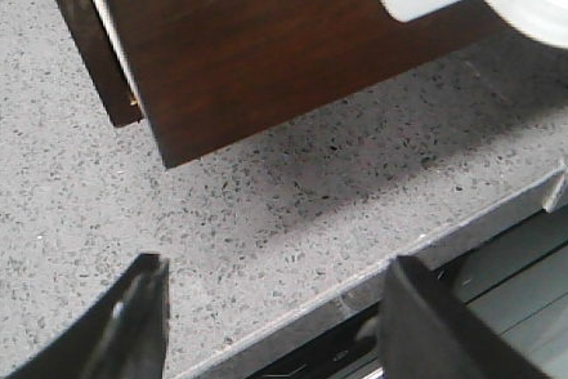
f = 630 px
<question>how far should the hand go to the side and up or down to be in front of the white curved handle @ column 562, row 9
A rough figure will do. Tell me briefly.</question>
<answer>57 millimetres to the right and 48 millimetres up.</answer>
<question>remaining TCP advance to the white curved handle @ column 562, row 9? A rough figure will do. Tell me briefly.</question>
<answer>26 millimetres from the fingertips.</answer>
